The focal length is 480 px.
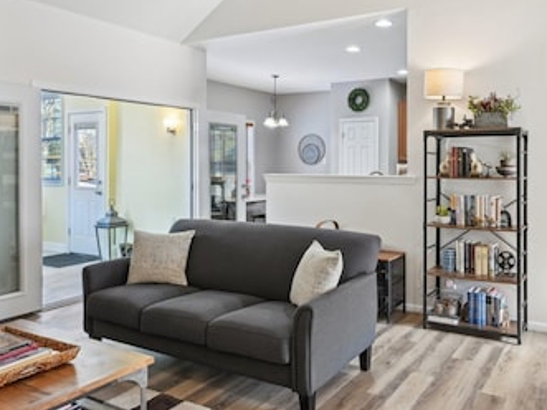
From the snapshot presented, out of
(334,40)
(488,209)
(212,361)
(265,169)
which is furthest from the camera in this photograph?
(265,169)

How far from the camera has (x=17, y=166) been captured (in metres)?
4.36

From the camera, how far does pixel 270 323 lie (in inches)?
102

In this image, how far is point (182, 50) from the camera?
17.9 feet

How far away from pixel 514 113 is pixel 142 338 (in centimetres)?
299

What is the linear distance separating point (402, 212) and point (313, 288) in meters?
1.65

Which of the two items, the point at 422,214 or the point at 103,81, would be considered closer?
the point at 422,214

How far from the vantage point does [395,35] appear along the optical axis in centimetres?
491

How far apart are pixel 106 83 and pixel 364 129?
4283 mm

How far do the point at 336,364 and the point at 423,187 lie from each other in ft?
5.81

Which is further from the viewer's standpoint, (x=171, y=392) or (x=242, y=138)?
(x=242, y=138)

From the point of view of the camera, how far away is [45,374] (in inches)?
86.3

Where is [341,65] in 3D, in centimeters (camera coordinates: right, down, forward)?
(95, -195, 655)

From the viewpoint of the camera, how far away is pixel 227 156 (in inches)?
261

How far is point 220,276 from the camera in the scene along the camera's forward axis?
3374 mm

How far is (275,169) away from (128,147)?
12.0 ft

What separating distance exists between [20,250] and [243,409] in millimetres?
2653

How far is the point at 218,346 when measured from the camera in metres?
2.69

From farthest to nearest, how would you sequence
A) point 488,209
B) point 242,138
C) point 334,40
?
1. point 242,138
2. point 334,40
3. point 488,209

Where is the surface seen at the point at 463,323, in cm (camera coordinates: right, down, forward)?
(143, 89, 352)

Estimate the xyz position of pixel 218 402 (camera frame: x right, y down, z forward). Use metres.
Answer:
(-0.26, 1.04, 2.78)

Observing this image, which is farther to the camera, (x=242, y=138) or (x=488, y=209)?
(x=242, y=138)

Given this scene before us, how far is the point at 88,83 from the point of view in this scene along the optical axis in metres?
4.71
